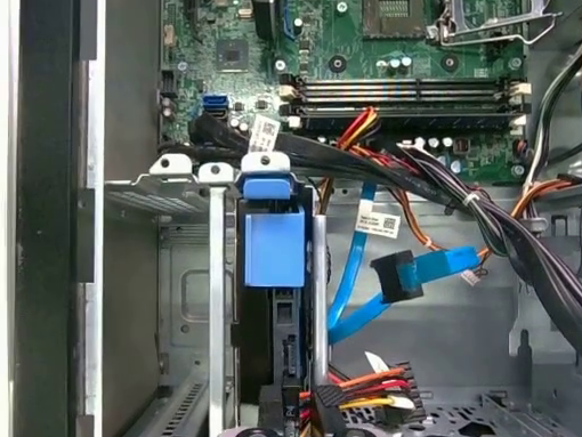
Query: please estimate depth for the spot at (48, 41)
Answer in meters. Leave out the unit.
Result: 0.147
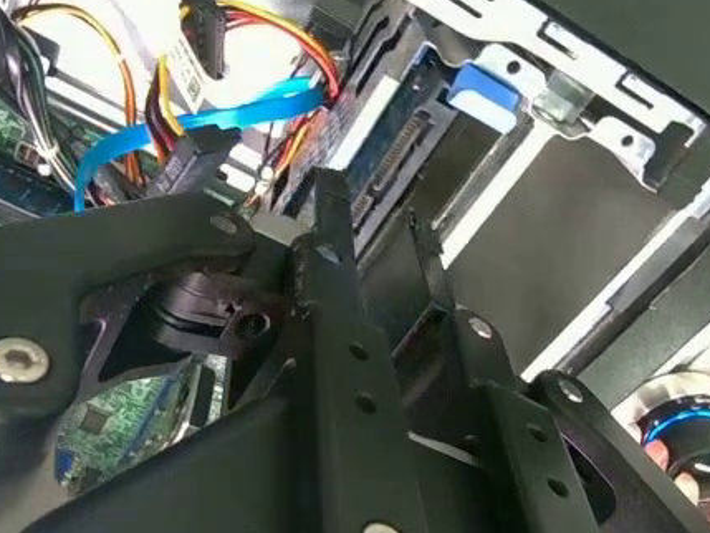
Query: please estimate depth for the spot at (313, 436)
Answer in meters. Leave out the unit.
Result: 0.075
